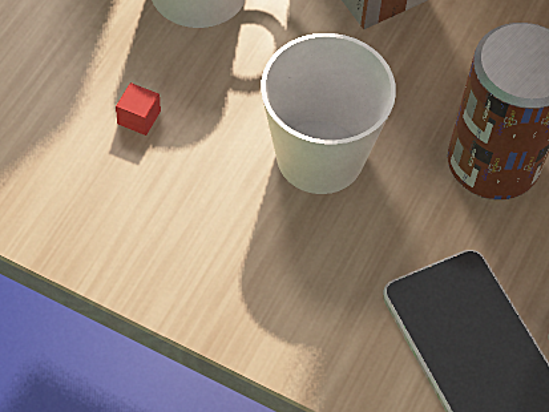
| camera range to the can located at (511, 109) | 84 cm |
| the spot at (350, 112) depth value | 94 cm |
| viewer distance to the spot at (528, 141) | 87 cm |
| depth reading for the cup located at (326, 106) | 95 cm |
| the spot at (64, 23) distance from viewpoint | 100 cm |
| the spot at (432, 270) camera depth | 90 cm |
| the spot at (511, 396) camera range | 85 cm |
